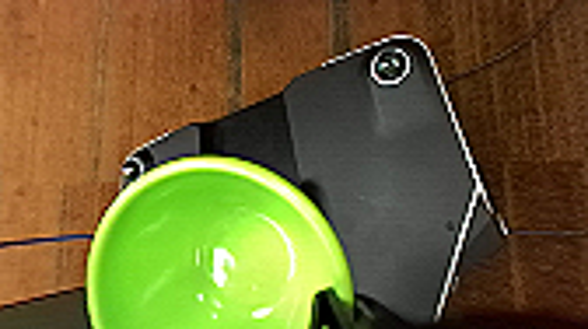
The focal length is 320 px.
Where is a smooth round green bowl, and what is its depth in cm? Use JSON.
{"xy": [218, 253], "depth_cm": 16.2}
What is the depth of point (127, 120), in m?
1.03
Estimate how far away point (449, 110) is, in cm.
40.9
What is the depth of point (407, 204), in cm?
41.3
